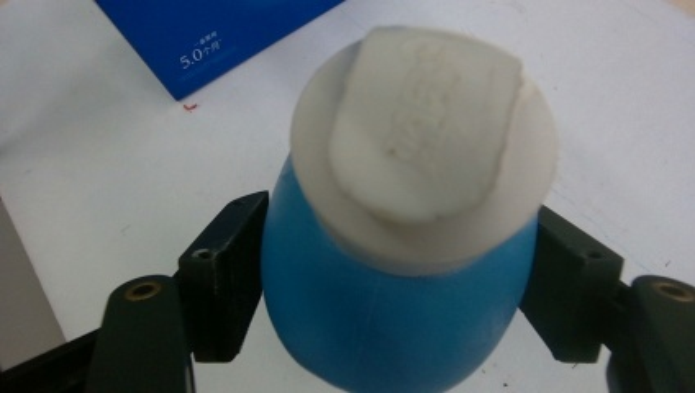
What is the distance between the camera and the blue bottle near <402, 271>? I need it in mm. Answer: The distance between the lens and the blue bottle near <402, 271> is 62 millimeters.
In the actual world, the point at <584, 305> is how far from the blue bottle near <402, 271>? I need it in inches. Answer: The straight-line distance between the point at <584, 305> and the blue bottle near <402, 271> is 1.6 inches.
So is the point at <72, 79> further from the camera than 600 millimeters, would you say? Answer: Nope
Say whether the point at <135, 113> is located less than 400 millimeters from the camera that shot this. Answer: Yep
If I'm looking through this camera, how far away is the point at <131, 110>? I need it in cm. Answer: The point at <131, 110> lies at roughly 27.9 centimeters from the camera.
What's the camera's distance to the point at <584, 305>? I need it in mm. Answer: The depth of the point at <584, 305> is 70 millimeters.
